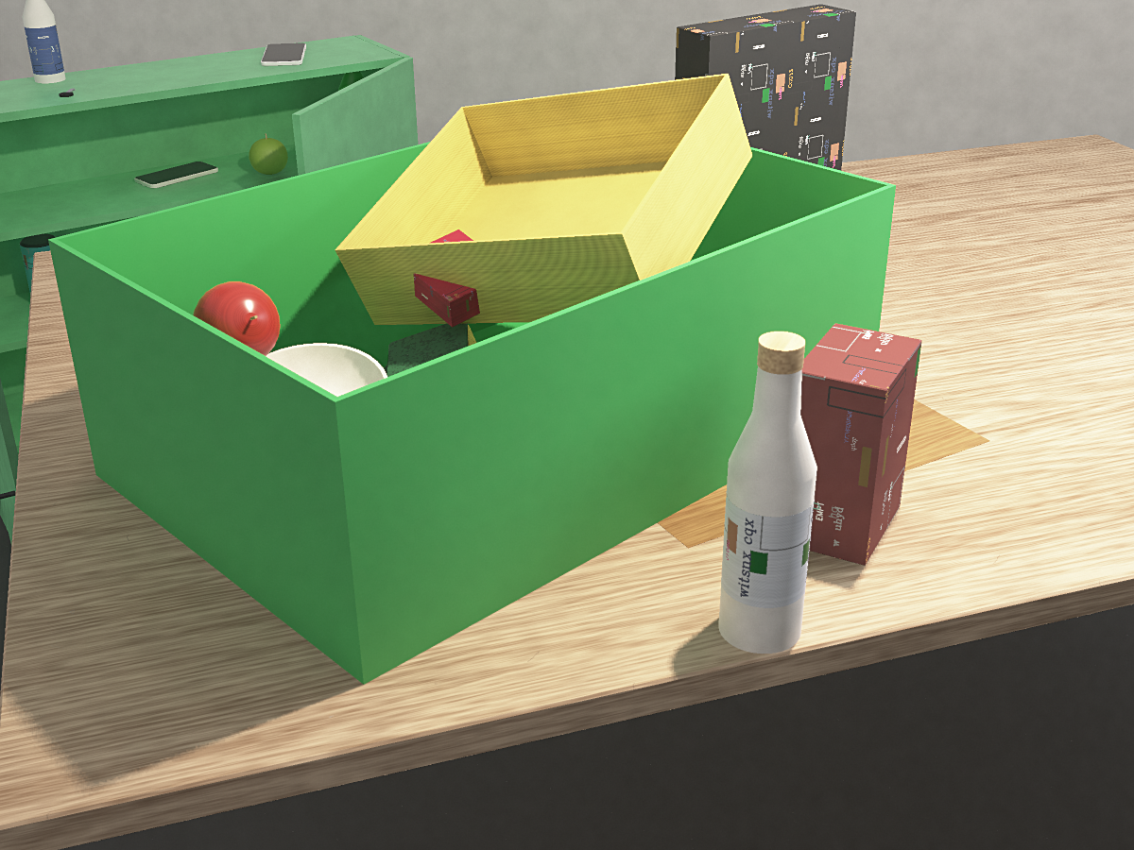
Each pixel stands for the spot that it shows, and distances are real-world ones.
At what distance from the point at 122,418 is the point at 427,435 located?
33.9cm

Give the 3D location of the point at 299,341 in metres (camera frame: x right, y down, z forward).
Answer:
(-0.257, -0.080, 1.267)

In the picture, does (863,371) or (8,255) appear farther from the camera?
(8,255)

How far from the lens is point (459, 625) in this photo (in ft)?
3.158

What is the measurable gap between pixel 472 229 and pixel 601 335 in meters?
0.344

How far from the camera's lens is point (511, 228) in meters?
1.238

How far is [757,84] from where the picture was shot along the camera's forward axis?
1.348 meters

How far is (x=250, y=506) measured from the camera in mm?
951

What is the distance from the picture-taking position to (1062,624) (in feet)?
7.444

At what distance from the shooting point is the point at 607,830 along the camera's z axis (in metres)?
1.857

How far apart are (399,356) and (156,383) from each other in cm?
21.4

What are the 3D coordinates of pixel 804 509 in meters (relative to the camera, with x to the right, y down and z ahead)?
(0.161, 0.057, 0.893)

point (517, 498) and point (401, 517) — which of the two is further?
point (517, 498)

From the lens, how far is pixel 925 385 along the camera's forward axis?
1313 millimetres

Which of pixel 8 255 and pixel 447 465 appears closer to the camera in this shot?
pixel 447 465

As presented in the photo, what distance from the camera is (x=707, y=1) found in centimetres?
347.0

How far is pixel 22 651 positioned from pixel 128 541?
14.7cm
